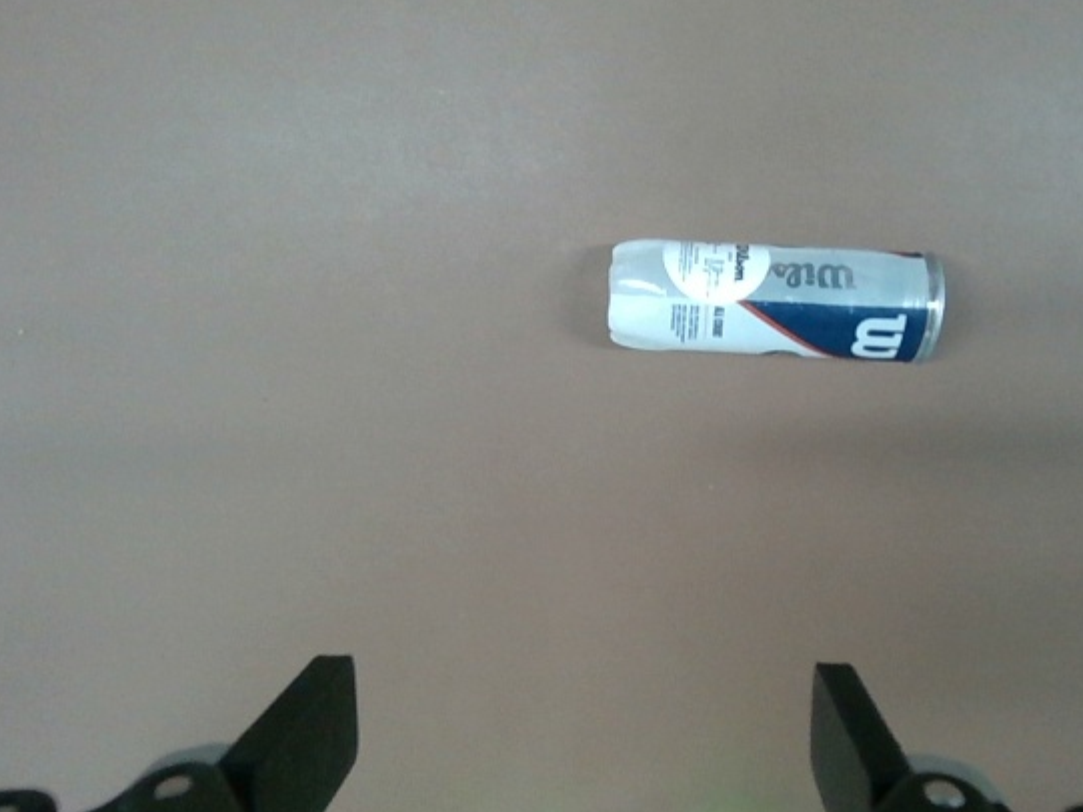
Prompt: Set the gripper width for the Wilson ball can: how wide is it, in cm? Leave out the unit.
Response: 7.1

Prompt: Compute the real length of the Wilson ball can. Measure in cm. Leave out the unit.
Response: 21.8

Prompt: At what distance from the camera does the Wilson ball can appear, in cm? Leave out the unit.
Response: 49.9

